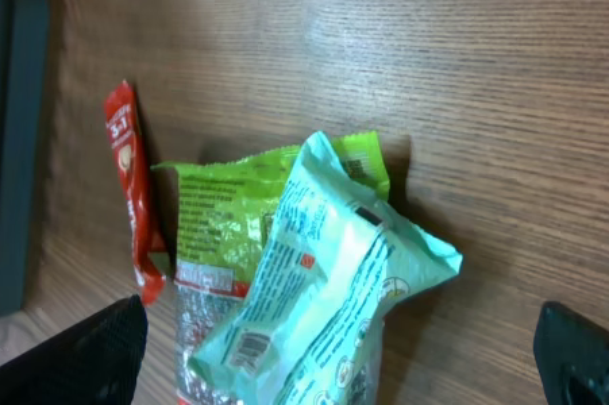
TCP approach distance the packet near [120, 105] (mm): 224
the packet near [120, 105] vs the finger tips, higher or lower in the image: higher
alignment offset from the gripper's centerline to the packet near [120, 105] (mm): 157 to the left, 22 down
